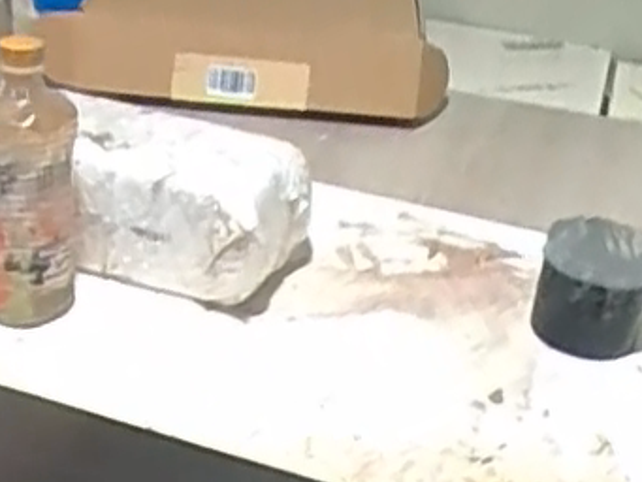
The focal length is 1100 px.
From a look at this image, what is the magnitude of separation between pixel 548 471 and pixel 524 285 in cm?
23.0

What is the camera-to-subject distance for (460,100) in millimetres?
1221

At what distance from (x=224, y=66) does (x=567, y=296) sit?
49.0cm

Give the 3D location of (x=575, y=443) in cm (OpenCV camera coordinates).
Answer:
(16.7, 13.4, 74.0)

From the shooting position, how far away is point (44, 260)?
764mm

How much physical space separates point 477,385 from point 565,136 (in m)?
0.450

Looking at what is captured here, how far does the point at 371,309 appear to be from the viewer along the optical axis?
865 millimetres

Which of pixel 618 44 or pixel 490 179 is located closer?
pixel 490 179

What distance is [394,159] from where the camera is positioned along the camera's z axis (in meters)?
1.083

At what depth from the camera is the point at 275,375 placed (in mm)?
766

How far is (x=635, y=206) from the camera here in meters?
1.056

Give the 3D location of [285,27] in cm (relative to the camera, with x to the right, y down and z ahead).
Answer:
(-3.9, -22.9, 118.6)

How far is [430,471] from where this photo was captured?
69.7 centimetres

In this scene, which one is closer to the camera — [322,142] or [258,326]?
[258,326]

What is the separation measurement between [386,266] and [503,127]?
315 mm

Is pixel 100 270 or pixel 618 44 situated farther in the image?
pixel 618 44

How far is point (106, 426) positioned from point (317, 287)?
10.87 inches

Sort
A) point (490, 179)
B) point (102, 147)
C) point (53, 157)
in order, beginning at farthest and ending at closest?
point (490, 179) > point (102, 147) > point (53, 157)

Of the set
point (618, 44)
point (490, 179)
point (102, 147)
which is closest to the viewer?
point (102, 147)

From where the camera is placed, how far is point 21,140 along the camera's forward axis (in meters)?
0.719

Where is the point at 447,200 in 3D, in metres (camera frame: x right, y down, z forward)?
(0.120, -0.039, 1.068)

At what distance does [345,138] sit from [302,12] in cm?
16.4

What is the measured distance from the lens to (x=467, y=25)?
4.692 ft
